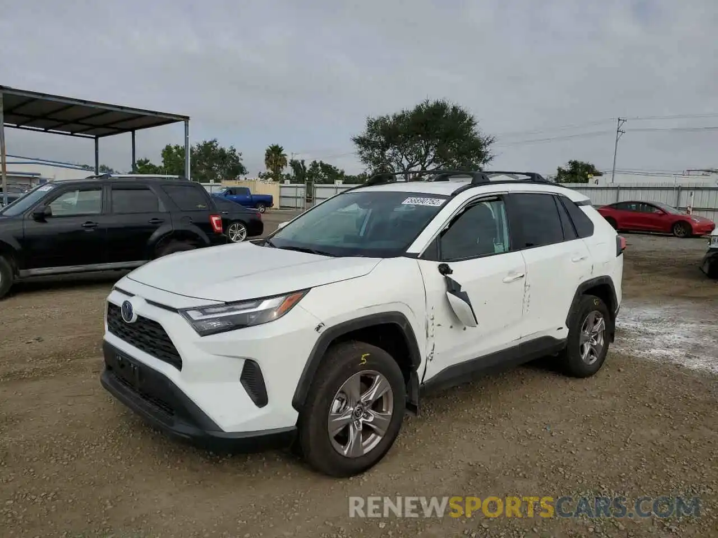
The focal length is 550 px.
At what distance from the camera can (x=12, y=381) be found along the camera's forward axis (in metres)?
4.51

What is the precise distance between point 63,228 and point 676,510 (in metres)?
7.92

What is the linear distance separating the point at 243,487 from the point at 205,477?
0.26 metres

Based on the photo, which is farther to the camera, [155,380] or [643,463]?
[643,463]

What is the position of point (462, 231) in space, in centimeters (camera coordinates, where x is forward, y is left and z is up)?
(386, -73, 27)

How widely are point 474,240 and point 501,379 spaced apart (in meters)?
1.60

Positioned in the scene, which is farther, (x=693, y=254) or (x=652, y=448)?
(x=693, y=254)

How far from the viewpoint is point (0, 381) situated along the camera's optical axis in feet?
14.8

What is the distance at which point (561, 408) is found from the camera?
14.1 feet

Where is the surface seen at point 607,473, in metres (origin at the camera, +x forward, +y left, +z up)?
(3.33, -1.51, -1.24)

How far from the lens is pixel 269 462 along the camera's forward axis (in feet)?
10.9

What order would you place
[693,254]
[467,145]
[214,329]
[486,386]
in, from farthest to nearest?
[467,145], [693,254], [486,386], [214,329]

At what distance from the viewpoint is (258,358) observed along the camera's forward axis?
2711 millimetres

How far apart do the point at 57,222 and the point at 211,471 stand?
238 inches

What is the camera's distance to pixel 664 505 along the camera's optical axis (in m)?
3.00

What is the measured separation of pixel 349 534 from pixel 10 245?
22.7 feet

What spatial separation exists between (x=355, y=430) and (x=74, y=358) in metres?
3.33

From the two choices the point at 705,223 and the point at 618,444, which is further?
the point at 705,223

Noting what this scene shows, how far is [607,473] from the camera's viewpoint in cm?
332

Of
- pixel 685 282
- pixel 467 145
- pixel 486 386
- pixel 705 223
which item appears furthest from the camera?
pixel 467 145

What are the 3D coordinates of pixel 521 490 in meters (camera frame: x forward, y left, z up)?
(3.12, -0.93, -1.26)

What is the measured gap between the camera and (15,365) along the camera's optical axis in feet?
16.1

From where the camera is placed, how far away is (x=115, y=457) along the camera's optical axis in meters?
3.35
